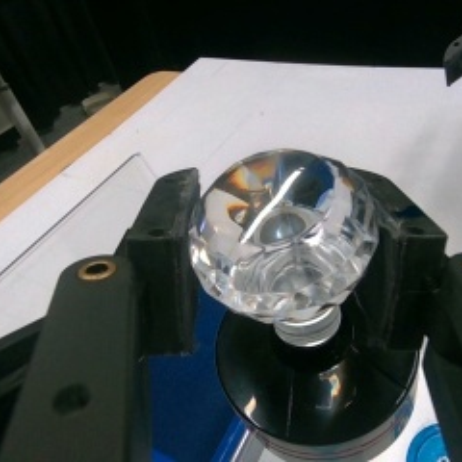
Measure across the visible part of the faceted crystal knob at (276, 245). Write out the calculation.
Real size ≈ 3.9 cm
Endpoints: (246, 313), (318, 156)
Size in pixels = √((318 − 246)² + (313 − 156)²) = 173 px
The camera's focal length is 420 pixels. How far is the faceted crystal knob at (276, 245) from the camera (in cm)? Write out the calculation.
Distance = focal length × real size / size in pixels = 420 × 3.9 / 173 = 9.5 cm
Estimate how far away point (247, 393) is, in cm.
11.2
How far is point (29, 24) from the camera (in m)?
1.869
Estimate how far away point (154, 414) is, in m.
0.216
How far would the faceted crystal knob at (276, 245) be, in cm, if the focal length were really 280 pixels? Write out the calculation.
Distance = focal length × real size / size in pixels = 280 × 3.9 / 173 = 6.3 cm
